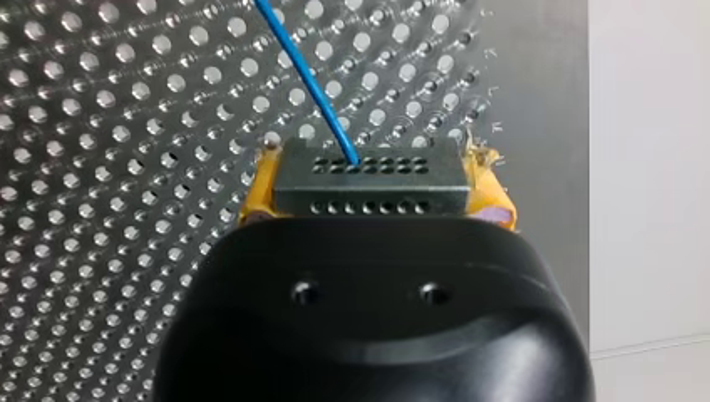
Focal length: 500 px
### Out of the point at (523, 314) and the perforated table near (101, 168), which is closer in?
The point at (523, 314).

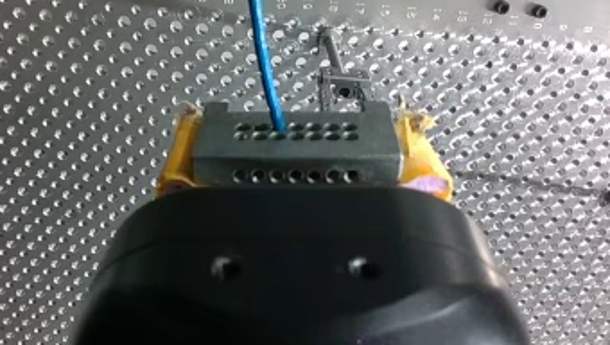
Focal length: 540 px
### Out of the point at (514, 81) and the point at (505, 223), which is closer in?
The point at (514, 81).

